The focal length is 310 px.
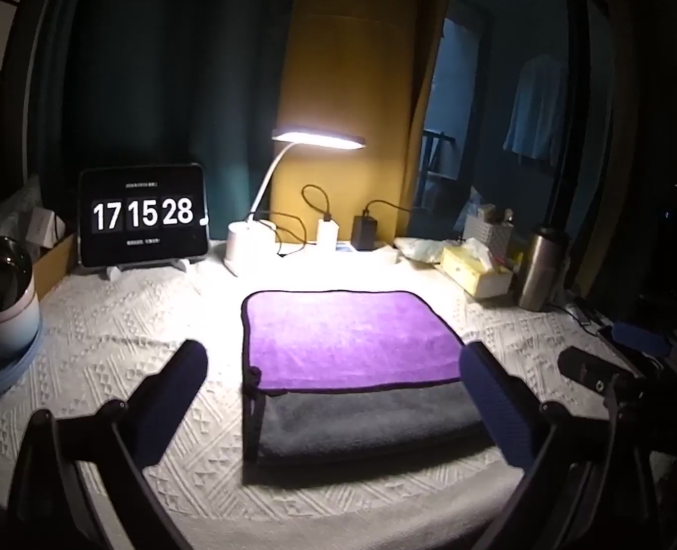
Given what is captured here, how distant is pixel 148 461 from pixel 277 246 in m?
0.58

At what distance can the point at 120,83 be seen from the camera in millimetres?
367

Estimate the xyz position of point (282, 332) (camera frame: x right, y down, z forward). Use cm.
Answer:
(-7.2, 7.5, 38.7)

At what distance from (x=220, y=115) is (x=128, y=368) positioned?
0.45 metres

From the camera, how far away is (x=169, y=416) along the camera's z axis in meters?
0.08

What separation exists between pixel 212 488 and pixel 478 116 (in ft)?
8.51

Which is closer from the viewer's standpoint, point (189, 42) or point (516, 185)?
point (189, 42)

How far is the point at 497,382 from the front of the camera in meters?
0.09

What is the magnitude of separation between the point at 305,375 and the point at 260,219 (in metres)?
0.39

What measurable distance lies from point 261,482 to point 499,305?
508 millimetres

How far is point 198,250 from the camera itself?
0.51m

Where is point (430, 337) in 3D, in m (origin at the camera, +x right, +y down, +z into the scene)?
(0.131, 0.090, 0.413)

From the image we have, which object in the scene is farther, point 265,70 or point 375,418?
point 265,70

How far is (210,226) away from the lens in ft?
1.89

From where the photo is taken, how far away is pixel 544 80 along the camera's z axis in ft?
4.25

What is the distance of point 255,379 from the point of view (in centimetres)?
29.6

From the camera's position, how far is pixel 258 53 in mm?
444

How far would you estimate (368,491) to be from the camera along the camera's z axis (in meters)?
0.21

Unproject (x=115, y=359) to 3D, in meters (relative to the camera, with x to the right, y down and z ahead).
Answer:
(-0.253, 0.102, 0.269)

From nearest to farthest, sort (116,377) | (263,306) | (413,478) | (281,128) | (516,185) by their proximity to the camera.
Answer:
1. (413,478)
2. (116,377)
3. (281,128)
4. (263,306)
5. (516,185)

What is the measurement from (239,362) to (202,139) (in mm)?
417

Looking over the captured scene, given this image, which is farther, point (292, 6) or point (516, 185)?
point (516, 185)

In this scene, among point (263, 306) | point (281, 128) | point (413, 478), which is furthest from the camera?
point (263, 306)
